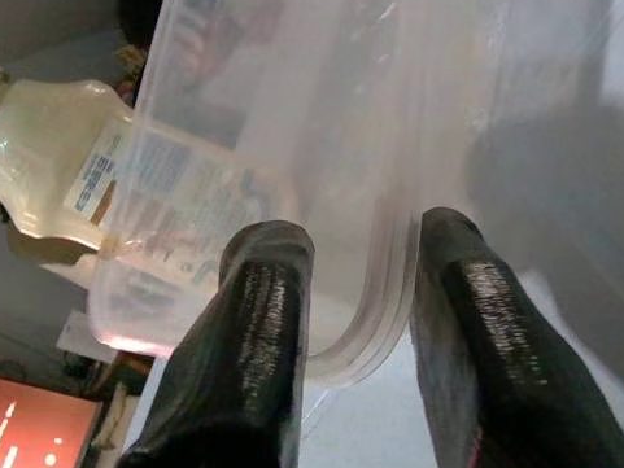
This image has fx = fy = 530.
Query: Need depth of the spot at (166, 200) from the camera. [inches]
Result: 7.5 in
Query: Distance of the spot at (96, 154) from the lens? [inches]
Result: 6.9 in
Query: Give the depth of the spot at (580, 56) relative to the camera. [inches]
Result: 4.9 in
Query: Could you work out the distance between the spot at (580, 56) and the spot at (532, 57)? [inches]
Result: 0.5 in
